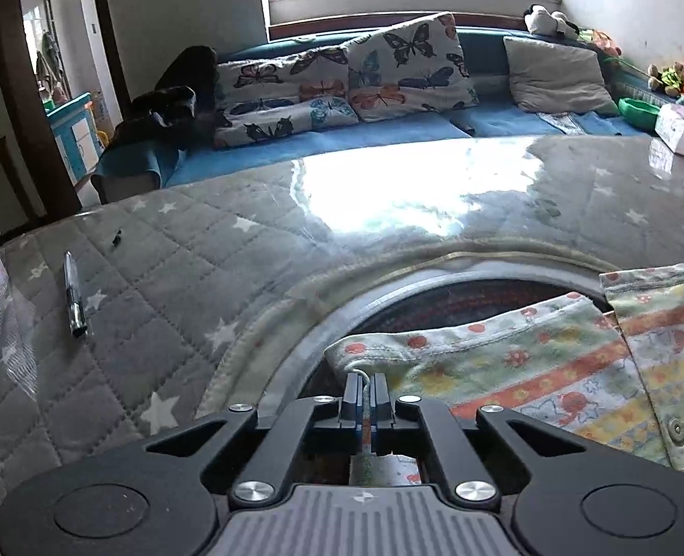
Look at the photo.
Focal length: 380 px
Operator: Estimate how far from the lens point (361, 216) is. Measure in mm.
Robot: 294 millimetres
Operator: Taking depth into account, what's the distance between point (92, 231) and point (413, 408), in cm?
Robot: 40 centimetres
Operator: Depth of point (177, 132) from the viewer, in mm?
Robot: 1161 millimetres
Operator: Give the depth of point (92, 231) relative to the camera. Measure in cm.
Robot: 35 centimetres
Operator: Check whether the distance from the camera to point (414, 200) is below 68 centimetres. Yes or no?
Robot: yes
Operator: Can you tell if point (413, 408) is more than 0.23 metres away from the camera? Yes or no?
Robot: no
